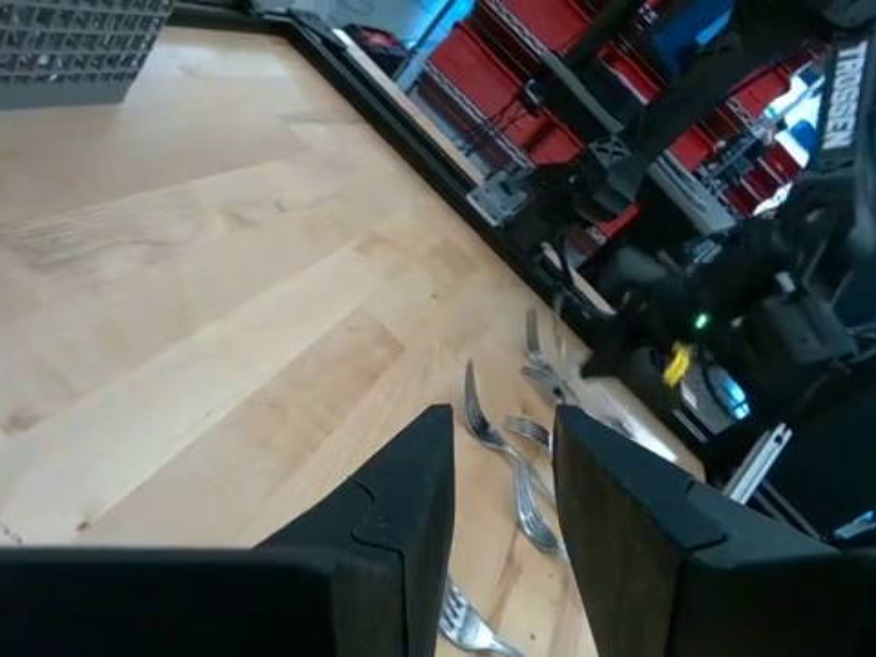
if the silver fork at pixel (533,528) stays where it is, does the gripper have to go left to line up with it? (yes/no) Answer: no
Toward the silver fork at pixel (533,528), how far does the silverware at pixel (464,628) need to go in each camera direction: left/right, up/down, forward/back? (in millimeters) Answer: 51 millimetres right, 24 millimetres up, 96 millimetres forward
